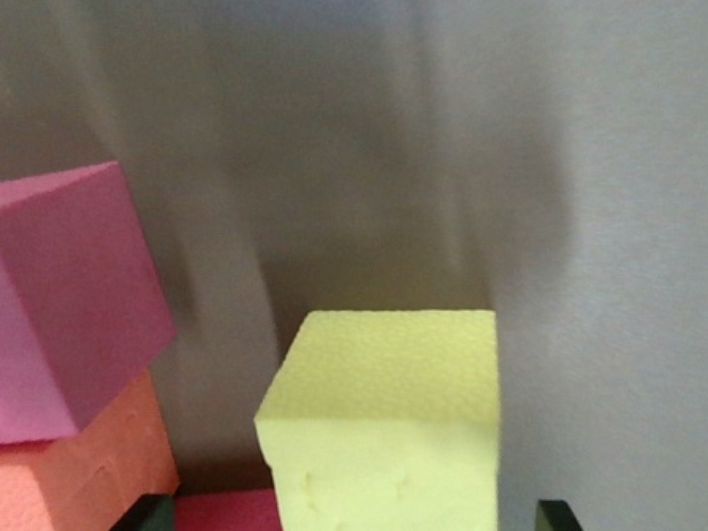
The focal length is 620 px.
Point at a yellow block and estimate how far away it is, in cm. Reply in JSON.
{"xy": [385, 457], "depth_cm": 14.5}
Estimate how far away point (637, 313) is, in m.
0.19
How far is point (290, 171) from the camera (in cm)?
18.0
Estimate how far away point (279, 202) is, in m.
0.18
